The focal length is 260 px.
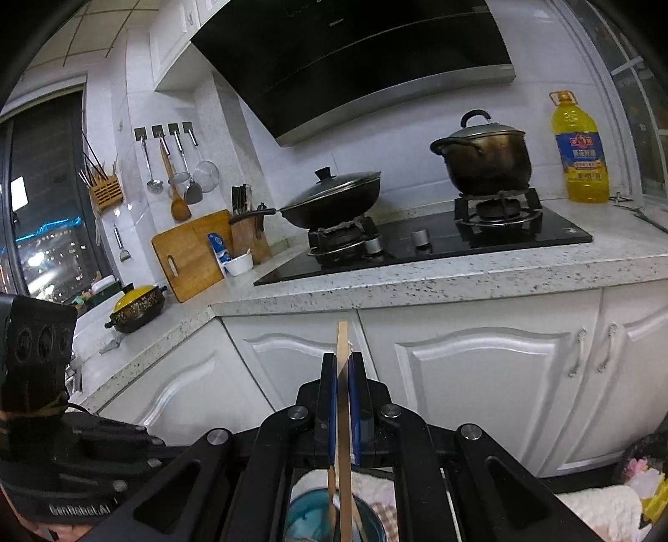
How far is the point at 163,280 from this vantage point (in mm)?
945

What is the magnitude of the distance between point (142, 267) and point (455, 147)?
1.264 meters

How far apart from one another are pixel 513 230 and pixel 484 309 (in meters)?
0.193

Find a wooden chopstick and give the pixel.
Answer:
(343, 417)

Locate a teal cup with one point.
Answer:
[305,517]

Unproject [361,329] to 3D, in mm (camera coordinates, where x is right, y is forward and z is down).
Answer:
(48, 489, 63)

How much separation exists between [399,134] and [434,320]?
704mm

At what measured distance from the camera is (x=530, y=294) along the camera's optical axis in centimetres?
30.4

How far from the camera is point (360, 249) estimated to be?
60.5 cm

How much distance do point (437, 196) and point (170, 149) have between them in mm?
1096

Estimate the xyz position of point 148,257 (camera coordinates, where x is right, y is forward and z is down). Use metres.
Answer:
(-0.858, 0.938, -0.175)

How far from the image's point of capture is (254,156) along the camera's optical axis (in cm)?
102.0

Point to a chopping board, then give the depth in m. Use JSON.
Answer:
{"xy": [188, 254], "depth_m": 0.884}

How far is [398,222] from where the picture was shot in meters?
0.849

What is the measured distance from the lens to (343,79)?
0.599 meters

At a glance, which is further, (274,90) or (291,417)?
(274,90)

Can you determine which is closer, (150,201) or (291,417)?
(291,417)

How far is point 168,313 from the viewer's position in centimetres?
77.6

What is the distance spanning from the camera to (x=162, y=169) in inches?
30.67

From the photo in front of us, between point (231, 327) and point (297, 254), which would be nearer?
point (231, 327)
